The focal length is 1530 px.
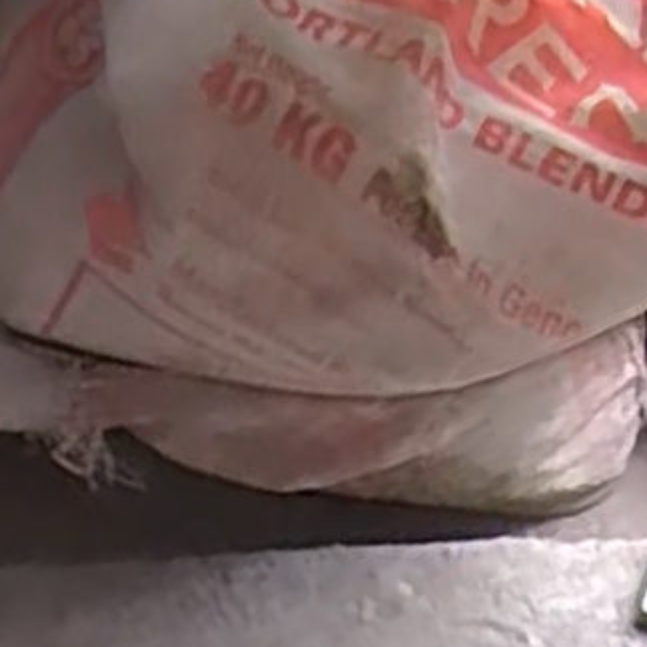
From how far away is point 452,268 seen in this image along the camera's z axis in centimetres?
55.4

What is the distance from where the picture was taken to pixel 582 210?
53.5cm

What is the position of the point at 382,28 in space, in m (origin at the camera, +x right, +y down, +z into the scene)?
(0.020, -0.102, 0.523)

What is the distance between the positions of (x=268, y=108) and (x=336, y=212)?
0.151 ft

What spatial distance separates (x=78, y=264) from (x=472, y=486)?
0.236 m

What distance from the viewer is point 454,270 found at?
0.554 m

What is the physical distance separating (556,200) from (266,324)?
12.2 centimetres

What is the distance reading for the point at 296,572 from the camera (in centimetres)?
73.3

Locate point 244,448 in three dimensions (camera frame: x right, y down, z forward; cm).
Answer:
(-3.4, 5.4, 67.4)

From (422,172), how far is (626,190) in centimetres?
7.4

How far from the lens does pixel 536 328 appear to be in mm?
545

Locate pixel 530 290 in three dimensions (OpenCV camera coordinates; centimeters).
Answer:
(7.3, -1.2, 54.3)

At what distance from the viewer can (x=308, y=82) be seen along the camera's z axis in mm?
547

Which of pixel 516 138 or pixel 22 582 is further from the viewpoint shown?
pixel 22 582

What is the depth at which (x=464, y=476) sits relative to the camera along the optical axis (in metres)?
0.737

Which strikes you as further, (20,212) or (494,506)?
(494,506)

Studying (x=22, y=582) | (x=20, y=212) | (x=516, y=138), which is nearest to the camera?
(x=516, y=138)

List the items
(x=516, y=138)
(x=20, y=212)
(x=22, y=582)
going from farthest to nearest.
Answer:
(x=22, y=582) → (x=20, y=212) → (x=516, y=138)

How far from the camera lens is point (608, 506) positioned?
79.3 cm

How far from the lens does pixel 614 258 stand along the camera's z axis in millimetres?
534

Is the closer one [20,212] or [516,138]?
[516,138]

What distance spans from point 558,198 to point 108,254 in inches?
6.99

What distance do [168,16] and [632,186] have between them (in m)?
0.172
